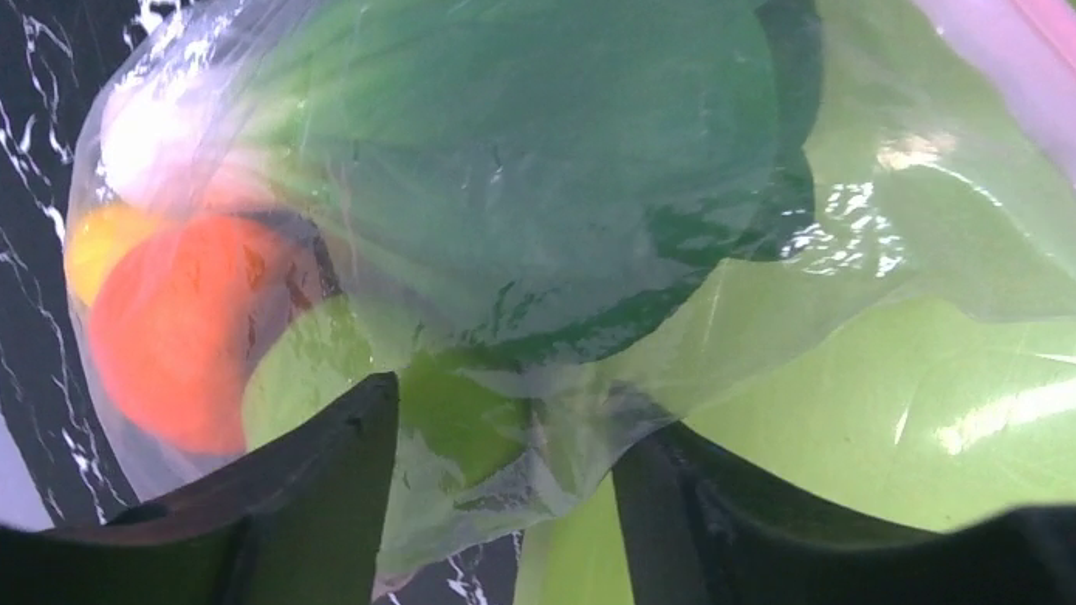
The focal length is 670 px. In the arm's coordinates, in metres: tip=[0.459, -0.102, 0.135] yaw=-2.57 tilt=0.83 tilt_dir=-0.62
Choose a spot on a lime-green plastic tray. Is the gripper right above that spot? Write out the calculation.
Lime-green plastic tray: pixel (943, 418)
Spot straight below the gripper: (499, 392)
Gap right in the image ≈ 0.109 m
Gap up in the image ≈ -0.024 m
Image right, in the arm's axes = (cos(yaw), sin(yaw)) = (cos(-2.57), sin(-2.57)) = (-0.841, -0.541)
Image up, in the arm's axes = (-sin(yaw), cos(yaw)) = (0.541, -0.841)
Move = gap right × image right + gap up × image up = 0.109 × (-0.841, -0.541) + (-0.024) × (0.541, -0.841) = (-0.105, -0.039) m
Goal = tip + move = (0.459, -0.102) + (-0.105, -0.039) = (0.354, -0.141) m
Distance to move = √((-0.105)² + (-0.039)²) = 0.112 m
Lined up (within 0.02 m)? 0.112 ≥ 0.02, so no
